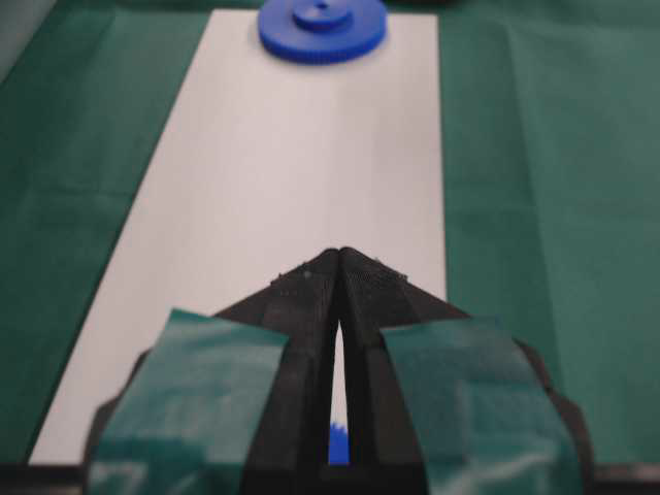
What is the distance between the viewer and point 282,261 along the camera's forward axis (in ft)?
1.146

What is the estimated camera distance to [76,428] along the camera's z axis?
11.18 inches

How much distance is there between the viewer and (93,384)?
0.984 ft

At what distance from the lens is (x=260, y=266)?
13.65 inches

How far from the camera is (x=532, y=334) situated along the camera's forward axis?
311 mm

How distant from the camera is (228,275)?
34.3 centimetres
